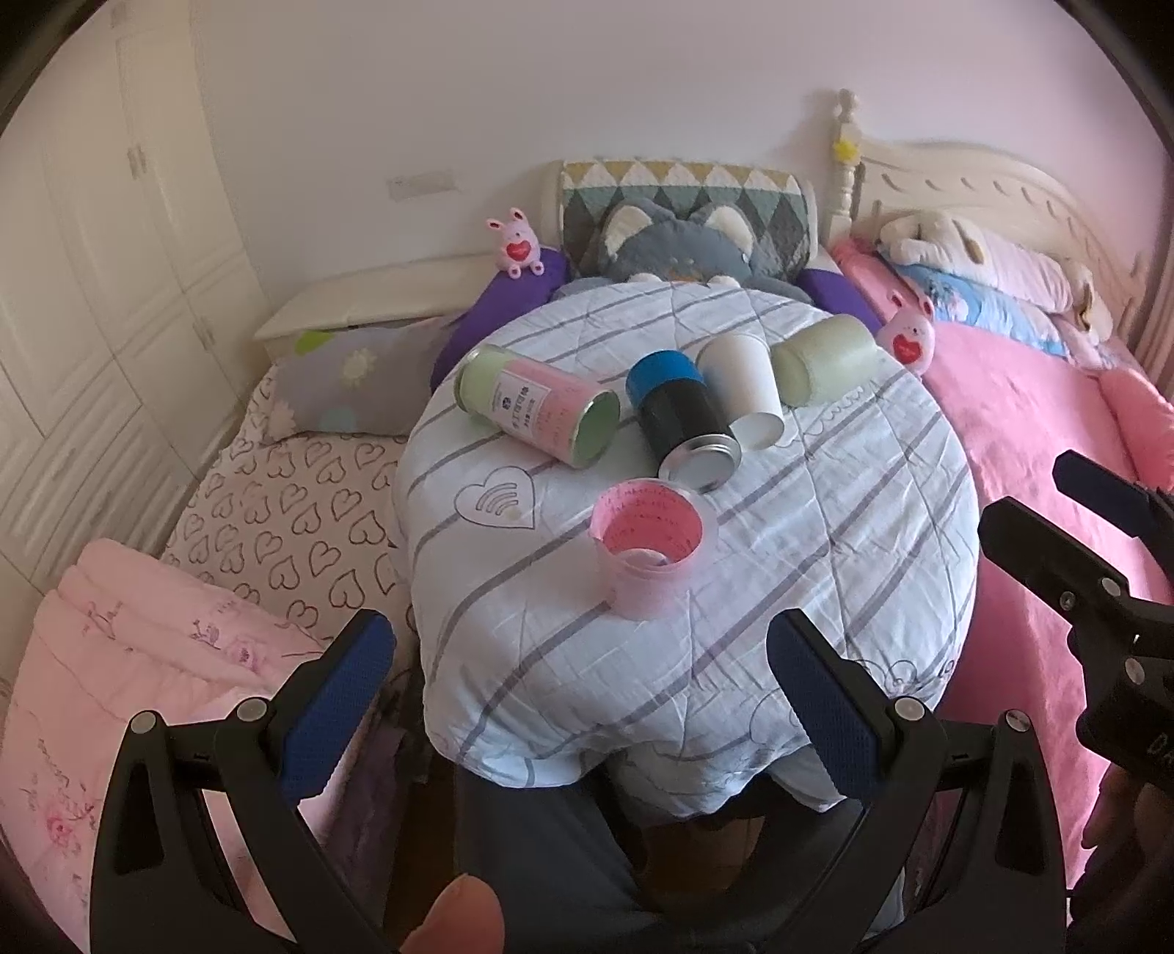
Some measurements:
1. Which is closer to where the photo was taken from, the blue-and-black can or the white paper cup at [735, 365]?
The blue-and-black can.
2. how wide the blue-and-black can is?
Around 2.3 inches.
3. I want to know how far the pink cup at [654, 531] is from the camera.
Around 11.3 inches.
